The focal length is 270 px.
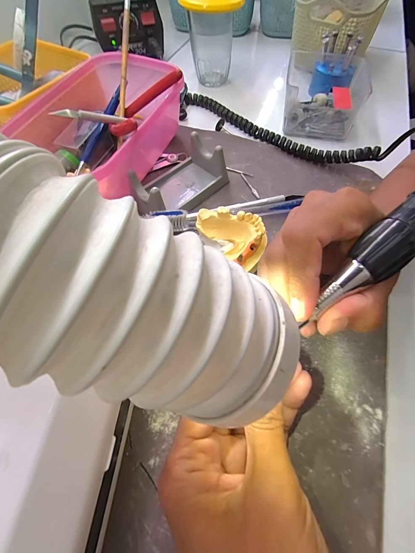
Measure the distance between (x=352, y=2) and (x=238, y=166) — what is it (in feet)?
1.073

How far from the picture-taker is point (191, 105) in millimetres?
385

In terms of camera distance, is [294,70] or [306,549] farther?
[294,70]

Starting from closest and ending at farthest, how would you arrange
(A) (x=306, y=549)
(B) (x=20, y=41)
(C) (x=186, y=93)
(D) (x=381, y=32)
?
(A) (x=306, y=549), (B) (x=20, y=41), (C) (x=186, y=93), (D) (x=381, y=32)

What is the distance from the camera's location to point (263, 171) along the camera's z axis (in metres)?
0.304

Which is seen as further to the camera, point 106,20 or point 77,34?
point 77,34

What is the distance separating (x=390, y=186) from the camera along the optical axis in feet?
0.833

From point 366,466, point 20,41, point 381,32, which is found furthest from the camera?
point 381,32

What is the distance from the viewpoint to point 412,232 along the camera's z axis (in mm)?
132

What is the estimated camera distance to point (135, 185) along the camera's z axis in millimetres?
260

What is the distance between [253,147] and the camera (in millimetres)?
329

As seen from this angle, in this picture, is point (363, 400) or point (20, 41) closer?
point (363, 400)

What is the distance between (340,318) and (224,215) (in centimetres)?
13.0

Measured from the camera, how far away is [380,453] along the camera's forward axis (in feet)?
0.550

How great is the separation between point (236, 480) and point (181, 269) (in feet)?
0.359

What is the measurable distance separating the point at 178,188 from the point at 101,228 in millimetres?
244

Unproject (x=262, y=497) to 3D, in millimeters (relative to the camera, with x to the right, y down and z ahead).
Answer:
(22, 85, 107)

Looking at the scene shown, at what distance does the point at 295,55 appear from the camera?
1.084 ft

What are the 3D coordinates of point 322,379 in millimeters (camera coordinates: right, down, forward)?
(84, 74, 192)

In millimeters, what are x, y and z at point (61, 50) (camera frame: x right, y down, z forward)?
(-181, -284, 343)

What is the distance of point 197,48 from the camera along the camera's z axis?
37.5cm

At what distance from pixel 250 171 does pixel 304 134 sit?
0.345 feet
